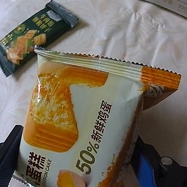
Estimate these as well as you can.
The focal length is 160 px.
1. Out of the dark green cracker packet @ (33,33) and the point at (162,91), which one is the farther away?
dark green cracker packet @ (33,33)
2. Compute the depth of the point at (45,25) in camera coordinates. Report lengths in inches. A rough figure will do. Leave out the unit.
7
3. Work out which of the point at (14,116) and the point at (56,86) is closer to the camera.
point at (56,86)
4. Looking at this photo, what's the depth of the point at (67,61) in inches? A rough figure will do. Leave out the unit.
3
